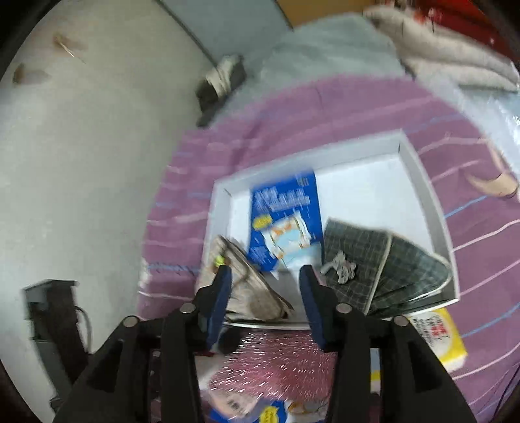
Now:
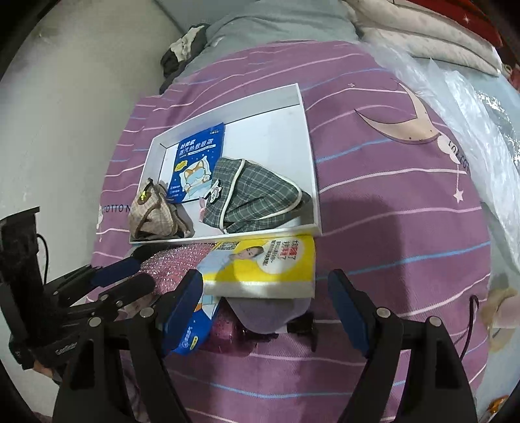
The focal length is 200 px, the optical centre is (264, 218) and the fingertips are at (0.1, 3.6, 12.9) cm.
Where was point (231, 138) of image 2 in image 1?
[326, 191]
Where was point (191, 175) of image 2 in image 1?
[281, 236]
